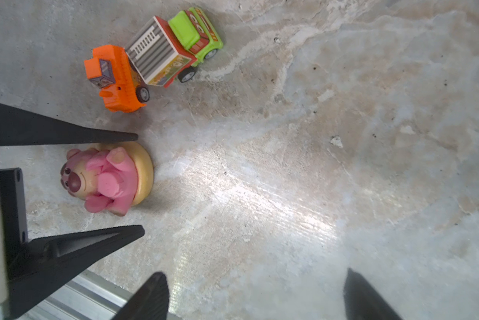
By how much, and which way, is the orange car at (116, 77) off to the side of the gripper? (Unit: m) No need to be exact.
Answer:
About 0.10 m left.
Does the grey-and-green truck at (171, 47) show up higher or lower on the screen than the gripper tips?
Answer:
In the image, the grey-and-green truck at (171, 47) appears higher than the gripper tips.
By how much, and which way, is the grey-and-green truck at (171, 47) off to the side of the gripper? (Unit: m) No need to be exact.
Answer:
About 0.05 m left.
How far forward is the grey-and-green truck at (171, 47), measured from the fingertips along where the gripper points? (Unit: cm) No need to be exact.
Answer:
Around 10 cm to go.
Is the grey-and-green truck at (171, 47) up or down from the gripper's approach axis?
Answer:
Move the gripper up.
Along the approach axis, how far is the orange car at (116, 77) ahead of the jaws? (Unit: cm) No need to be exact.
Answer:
Roughly 12 cm ahead of the tips.
